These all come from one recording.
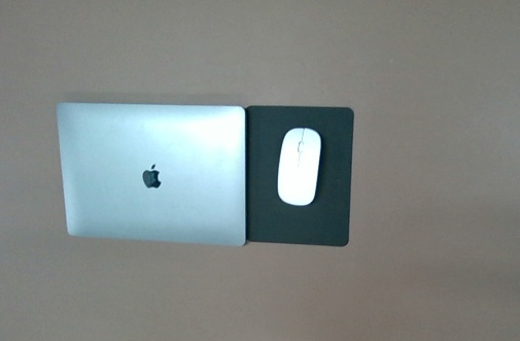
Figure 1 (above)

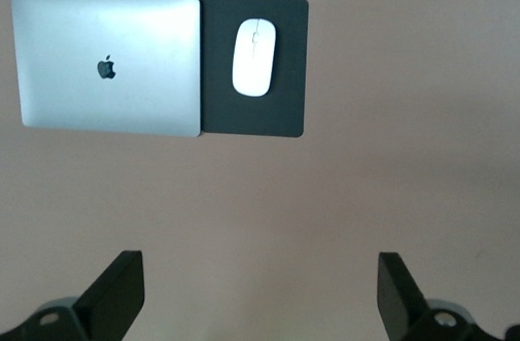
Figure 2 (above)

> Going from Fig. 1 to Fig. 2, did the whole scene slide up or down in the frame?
up
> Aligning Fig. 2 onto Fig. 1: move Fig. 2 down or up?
down
